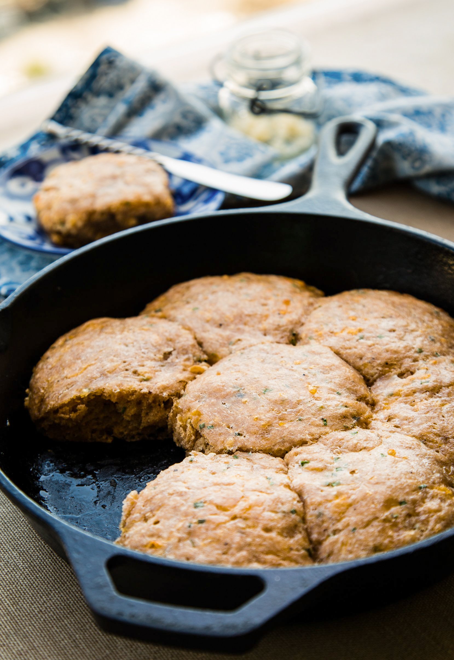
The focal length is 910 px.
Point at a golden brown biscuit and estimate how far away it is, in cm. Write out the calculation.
Pixel: (269, 401)
Edge pixels: (170, 419), (364, 383)
Size in pixels = sqrt((364 - 170)^2 + (419 - 383)^2) = 197 px
Physical size ≈ 8.5 cm
Depth = focal length * physical size / size in pixels = 910 * 8.5 / 197 = 39.3 cm
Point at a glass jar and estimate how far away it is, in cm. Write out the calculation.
Pixel: (270, 90)
Edge pixels: (252, 35), (291, 156)
Size in pixels = sqrt((291 - 252)^2 + (156 - 35)^2) = 127 px
Physical size ≈ 8.6 cm
Depth = focal length * physical size / size in pixels = 910 * 8.6 / 127 = 61.6 cm
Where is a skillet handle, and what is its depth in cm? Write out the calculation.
Pixel: (186, 582)
Edge pixels: (77, 578), (340, 570)
Size in pixels = sqrt((340 - 77)^2 + (578 - 570)^2) = 263 px
Physical size ≈ 8.8 cm
Depth = focal length * physical size / size in pixels = 910 * 8.8 / 263 = 30.4 cm
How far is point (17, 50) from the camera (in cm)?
78.6
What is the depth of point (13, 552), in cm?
39.2
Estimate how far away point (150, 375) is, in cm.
41.6
